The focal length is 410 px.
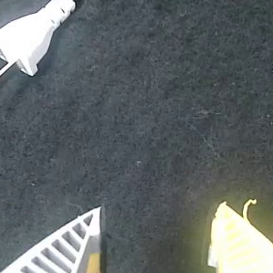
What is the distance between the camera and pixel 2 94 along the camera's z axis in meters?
0.181

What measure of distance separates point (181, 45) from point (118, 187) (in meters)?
0.068

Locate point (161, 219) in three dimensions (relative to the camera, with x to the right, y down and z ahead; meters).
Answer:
(0.009, 0.031, 0.155)

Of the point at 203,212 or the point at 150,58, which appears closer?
the point at 203,212

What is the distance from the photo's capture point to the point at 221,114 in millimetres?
168

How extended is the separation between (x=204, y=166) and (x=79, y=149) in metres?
0.051

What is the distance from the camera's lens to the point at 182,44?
0.181 metres

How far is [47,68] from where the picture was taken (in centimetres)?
18.3

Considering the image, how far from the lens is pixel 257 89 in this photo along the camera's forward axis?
0.559 feet

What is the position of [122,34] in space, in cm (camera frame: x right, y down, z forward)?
(-0.6, -4.5, 18.5)

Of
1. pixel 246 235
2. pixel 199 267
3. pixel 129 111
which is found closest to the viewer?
pixel 246 235

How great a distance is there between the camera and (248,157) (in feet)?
0.526

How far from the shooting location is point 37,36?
17.9 centimetres

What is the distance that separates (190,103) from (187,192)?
3.7cm

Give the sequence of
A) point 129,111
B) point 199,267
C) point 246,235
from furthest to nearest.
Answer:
point 129,111 > point 199,267 > point 246,235

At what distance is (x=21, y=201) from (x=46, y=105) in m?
0.041

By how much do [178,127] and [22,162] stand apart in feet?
0.212

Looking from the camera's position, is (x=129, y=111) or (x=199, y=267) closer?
(x=199, y=267)

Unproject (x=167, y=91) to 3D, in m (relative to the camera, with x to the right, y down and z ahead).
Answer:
(0.013, -0.019, 0.173)

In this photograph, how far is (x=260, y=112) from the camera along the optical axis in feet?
0.546

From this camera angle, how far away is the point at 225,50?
0.178 meters

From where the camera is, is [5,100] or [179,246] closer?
[179,246]

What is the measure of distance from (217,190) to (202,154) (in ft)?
0.050
